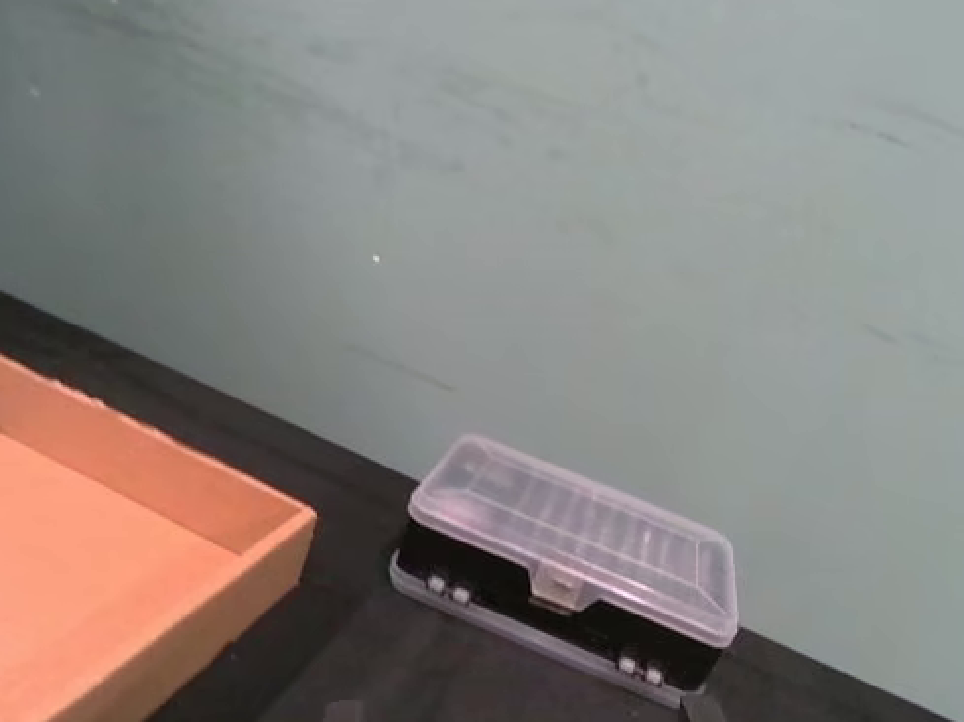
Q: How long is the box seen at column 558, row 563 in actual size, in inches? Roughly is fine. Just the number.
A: 6
